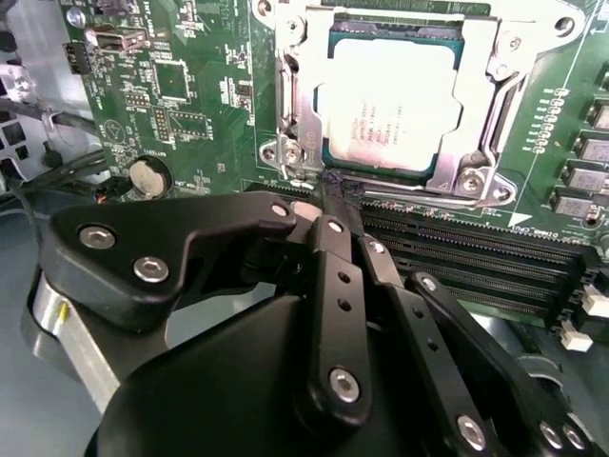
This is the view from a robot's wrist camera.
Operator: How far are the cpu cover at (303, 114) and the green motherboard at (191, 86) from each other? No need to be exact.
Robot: 0.05 m
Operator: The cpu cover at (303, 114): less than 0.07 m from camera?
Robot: Nope
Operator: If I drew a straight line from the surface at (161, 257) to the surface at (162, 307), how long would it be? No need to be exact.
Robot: 0.01 m
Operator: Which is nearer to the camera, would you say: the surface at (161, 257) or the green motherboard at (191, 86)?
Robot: The surface at (161, 257)
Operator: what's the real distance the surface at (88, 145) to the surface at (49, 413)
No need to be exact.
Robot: 0.15 m
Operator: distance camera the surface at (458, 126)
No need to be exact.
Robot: 0.13 m
